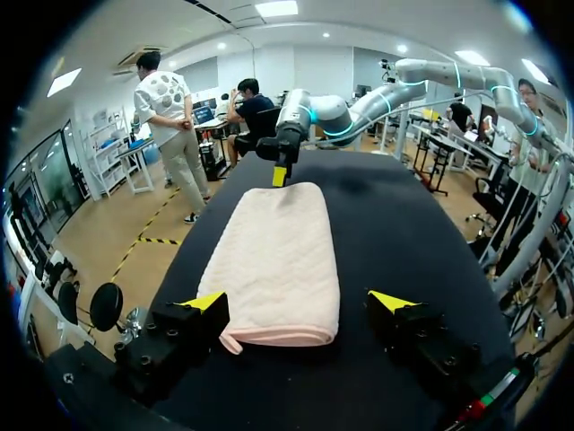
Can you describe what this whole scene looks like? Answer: This is a wide fisheye view of a bright indoor workspace, with a long dark table in front and a light pink cloth lying on it. Robot arms with glowing rings reach in, and black grippers with yellow tips are visible. Several people are standing or sitting in the background among desks and shelves.
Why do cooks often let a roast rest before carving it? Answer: Resting helps the meat hold on to its juices when it is cut.
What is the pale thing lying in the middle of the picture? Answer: It is a light pink towel or cloth.
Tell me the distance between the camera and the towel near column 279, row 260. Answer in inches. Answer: 12.6 inches.
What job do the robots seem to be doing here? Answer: Folding a towel.
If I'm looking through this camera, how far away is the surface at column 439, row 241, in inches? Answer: 13.7 inches.
